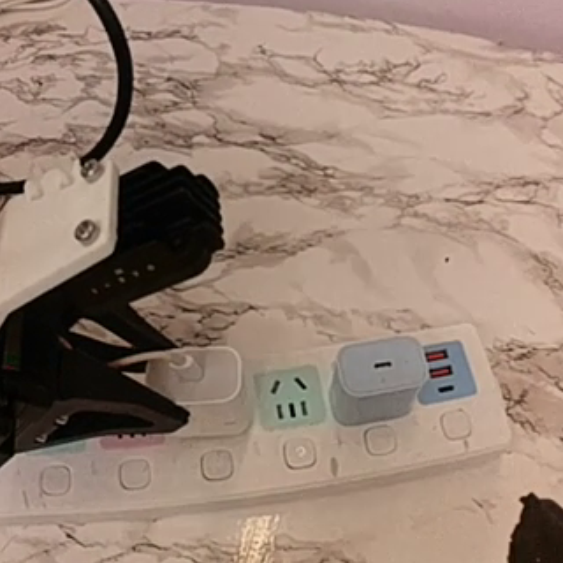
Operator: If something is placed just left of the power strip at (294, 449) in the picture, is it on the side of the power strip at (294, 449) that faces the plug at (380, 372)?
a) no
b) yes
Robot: a)
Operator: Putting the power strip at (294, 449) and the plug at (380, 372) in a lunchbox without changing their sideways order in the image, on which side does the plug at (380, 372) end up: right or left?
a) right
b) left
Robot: a)
